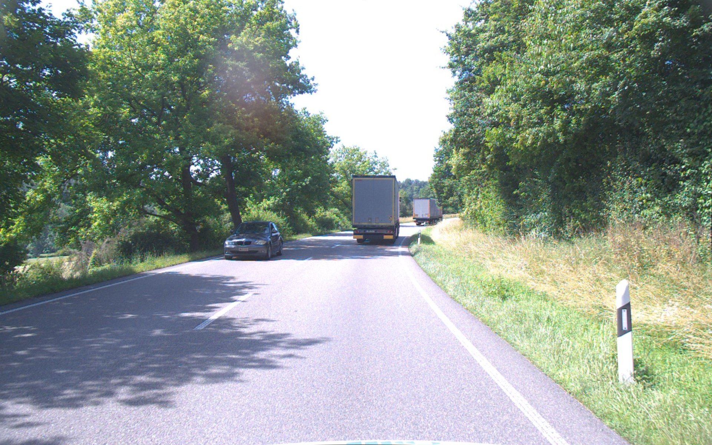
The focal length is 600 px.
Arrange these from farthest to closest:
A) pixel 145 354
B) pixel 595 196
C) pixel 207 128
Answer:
pixel 207 128 > pixel 595 196 > pixel 145 354

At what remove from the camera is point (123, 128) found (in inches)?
1084

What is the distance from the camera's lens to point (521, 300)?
1065 centimetres

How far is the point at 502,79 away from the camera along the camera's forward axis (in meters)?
18.6

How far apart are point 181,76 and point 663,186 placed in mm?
18063

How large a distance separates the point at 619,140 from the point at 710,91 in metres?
4.63

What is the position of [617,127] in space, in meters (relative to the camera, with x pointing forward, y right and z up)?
(15.83, 6.77, 2.30)

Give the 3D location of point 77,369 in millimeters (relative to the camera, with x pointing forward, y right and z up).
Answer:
(6132, -2916, -1473)

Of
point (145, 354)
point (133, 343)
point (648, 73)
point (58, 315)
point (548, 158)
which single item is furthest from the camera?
point (548, 158)

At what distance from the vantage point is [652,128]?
13.8 meters

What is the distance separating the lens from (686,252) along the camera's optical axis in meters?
9.87

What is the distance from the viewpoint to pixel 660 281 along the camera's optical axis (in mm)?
10051

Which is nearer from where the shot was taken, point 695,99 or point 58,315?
point 58,315

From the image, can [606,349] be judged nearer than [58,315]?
Yes

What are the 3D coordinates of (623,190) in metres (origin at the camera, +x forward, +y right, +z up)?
(15.57, 6.80, 0.69)

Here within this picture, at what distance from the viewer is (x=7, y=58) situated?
11.7m

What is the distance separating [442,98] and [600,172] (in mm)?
11756

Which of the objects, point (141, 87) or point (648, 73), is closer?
point (648, 73)

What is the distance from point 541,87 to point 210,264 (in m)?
12.2

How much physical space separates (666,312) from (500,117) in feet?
42.9

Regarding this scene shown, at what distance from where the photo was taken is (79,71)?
14.4 m

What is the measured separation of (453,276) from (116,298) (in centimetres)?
790

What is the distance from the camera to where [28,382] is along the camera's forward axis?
5605 mm
